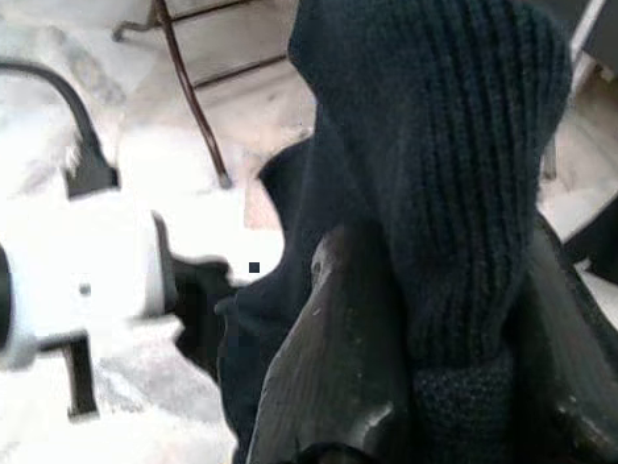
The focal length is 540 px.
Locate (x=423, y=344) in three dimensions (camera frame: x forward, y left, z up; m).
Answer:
(0.059, -0.013, -0.013)

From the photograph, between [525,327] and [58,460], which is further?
[58,460]

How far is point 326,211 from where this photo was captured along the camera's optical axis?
0.353ft

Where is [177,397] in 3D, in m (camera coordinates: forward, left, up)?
(0.899, 0.219, -0.277)

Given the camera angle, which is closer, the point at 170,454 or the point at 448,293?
the point at 448,293

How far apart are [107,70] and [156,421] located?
84.4 cm

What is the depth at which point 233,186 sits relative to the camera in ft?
3.681

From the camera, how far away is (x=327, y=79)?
0.078 meters

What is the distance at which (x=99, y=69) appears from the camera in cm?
130.5

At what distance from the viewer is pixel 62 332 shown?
9.30 inches

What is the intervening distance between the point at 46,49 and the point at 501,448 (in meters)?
1.518

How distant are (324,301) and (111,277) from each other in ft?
0.637

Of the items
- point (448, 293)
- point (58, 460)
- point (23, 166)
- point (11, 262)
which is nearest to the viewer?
point (448, 293)

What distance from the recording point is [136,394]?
2.949ft

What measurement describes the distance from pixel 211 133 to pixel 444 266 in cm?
113.9

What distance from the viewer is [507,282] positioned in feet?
0.184

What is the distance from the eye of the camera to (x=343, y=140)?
8.2 cm

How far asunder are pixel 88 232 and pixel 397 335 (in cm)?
20.7

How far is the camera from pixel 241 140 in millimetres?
1194

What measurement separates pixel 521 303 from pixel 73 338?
225 mm

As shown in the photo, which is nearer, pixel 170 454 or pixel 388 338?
pixel 388 338

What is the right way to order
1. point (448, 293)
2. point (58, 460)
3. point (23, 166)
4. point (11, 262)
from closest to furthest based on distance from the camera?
point (448, 293) < point (11, 262) < point (58, 460) < point (23, 166)

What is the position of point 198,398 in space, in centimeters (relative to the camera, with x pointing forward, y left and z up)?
(89.9, 18.4, -28.0)
